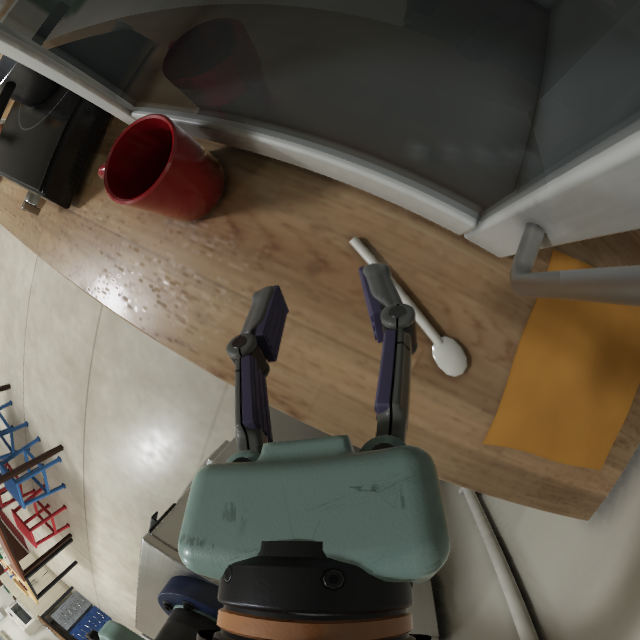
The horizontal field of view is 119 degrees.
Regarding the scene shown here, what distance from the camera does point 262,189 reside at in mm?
260

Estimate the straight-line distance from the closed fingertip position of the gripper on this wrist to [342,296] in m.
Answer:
0.132

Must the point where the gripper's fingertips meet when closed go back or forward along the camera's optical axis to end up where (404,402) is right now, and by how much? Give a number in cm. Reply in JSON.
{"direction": "back", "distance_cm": 5.3}

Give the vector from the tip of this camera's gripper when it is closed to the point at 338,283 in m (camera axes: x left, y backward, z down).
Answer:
(-0.015, -0.129, -0.026)

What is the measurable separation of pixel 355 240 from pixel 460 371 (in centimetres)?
14.3

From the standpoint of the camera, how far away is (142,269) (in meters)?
0.286

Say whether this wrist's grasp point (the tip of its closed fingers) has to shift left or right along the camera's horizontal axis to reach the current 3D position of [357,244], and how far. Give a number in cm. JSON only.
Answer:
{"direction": "right", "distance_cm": 3.0}

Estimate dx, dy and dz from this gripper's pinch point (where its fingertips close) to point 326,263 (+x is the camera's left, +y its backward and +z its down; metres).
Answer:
(-0.005, -0.129, -0.043)

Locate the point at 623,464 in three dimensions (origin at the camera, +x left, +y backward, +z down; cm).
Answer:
(-39.4, -22.6, 18.8)

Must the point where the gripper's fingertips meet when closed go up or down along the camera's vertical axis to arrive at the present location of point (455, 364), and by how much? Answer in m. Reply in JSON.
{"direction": "down", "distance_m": 0.043}

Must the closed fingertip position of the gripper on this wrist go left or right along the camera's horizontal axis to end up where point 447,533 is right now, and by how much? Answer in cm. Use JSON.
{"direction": "right", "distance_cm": 2.1}

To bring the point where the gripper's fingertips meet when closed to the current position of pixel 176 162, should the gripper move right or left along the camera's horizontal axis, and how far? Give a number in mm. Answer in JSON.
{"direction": "left", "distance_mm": 102}

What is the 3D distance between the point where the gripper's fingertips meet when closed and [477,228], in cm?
14.2

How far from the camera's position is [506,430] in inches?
9.73

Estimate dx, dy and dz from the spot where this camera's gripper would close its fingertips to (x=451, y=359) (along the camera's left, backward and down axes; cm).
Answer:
(-11.1, -11.4, 3.9)

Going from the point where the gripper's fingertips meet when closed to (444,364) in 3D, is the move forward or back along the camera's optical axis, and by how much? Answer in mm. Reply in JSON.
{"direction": "forward", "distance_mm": 116}

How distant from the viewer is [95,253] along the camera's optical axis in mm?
295

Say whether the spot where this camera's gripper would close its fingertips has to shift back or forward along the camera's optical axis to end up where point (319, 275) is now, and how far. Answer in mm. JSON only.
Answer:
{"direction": "forward", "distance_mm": 131}
